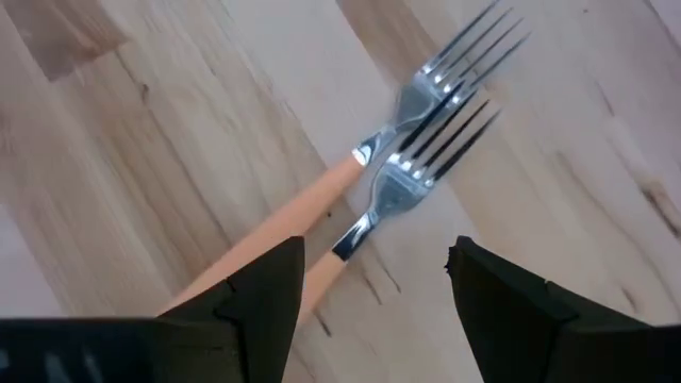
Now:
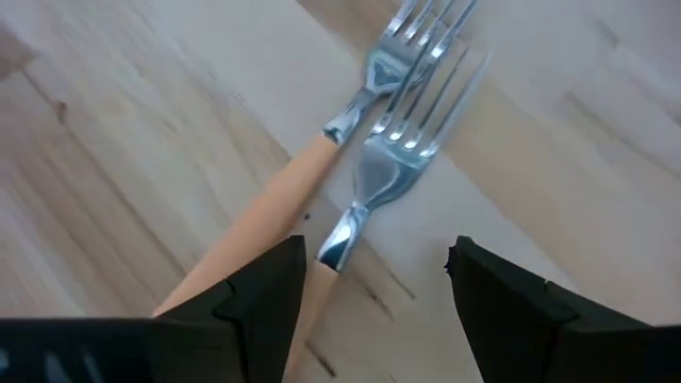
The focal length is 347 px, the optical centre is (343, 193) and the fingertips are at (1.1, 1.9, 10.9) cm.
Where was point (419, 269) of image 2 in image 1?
[407, 270]
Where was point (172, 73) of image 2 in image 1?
[239, 78]
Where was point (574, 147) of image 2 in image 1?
[551, 197]
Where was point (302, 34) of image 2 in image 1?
[352, 62]
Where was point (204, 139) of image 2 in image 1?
[258, 140]
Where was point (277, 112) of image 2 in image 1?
[320, 127]
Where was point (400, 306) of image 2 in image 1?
[388, 295]
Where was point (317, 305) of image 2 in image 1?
[325, 286]
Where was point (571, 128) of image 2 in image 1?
[554, 181]
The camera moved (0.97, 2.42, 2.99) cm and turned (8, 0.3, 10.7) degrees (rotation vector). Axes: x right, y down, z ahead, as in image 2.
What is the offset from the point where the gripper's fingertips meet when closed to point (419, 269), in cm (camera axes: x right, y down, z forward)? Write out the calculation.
Match in image 1: (407, 270)
Lens distortion: small
With the camera's turn undone = (407, 270) rotated by (-8, -0.3, -10.7) degrees = (426, 309)
Parallax in y = 309 - 269 = 40 px
Pixels from centre = 309 - 193 = 116 px
Depth = (focal length × move down - pixels from centre × move ahead) / parallax = (347 × 2.42 - 116 × 2.99) / 40 = (839.74 - 346.84) / 40 = 492.9 / 40 = 12.3 cm
Right of the camera = (x - centre x) × depth / focal length = (419 - 343) × 12.3 / 347 = 2.7 cm
Down from the camera = (y - centre y) × depth / focal length = (269 - 193) × 12.3 / 347 = 2.7 cm
Offset = (right, down, depth) - fingertips = (2.7, 2.7, 12.3) - (1.1, 1.9, 10.9) = (1.6, 0.8, 1.4) cm
Would the fingertips close on that exact spot? maybe
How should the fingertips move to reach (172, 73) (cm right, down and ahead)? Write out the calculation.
Match in image 1: (239, 78)
Lens distortion: small
With the camera's turn undone = (239, 78) rotated by (-8, -0.3, -10.7) degrees = (226, 150)
Parallax in y = 150 - 73 = 77 px
Pixels from centre = 150 - 193 = -43 px
Depth = (focal length × move down - pixels from centre × move ahead) / parallax = (347 × 2.42 - (-43) × 2.99) / 77 = (839.74 - (-128.57)) / 77 = 968.31 / 77 = 12.6 cm
Right of the camera = (x - centre x) × depth / focal length = (172 - 343) × 12.6 / 347 = -6.2 cm
Down from the camera = (y - centre y) × depth / focal length = (73 - 193) × 12.6 / 347 = -4.4 cm
Offset = (right, down, depth) - fingertips = (-6.2, -4.4, 12.6) - (1.1, 1.9, 10.9) = (-7.3, -6.3, 1.7) cm
Would the fingertips close on that exact spot? no
